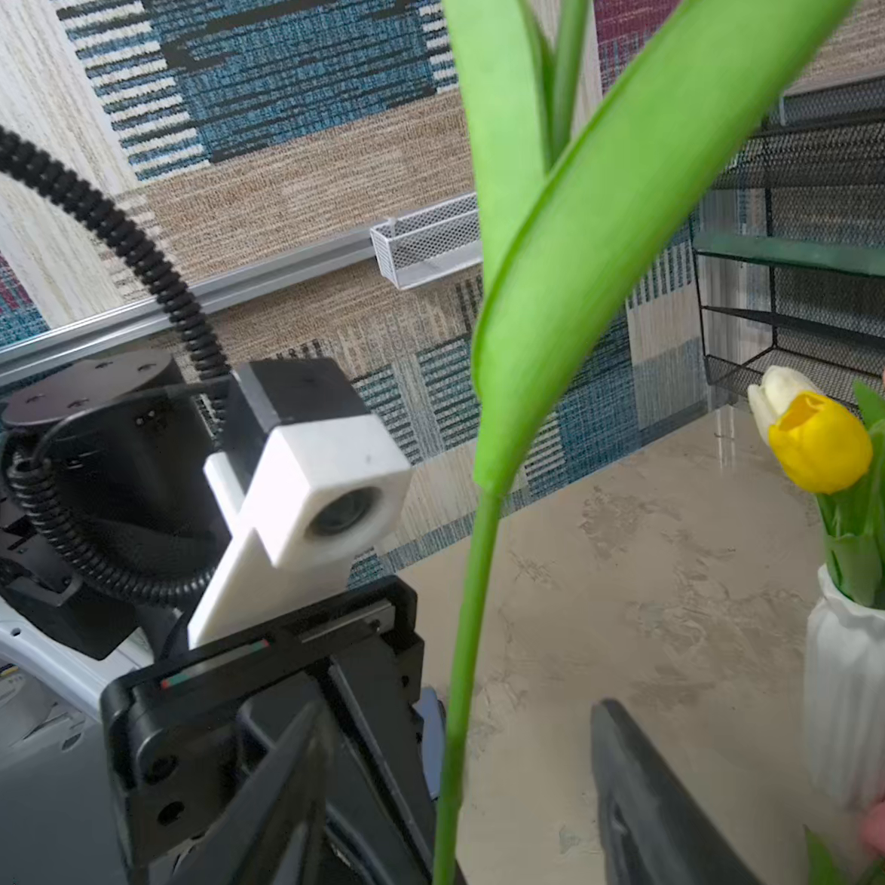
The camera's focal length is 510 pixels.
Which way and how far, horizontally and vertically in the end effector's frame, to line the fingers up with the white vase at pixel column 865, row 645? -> Right by 229 mm, down by 136 mm
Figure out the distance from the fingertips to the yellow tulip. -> About 196 mm
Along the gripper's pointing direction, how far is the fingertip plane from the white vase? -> About 152 mm
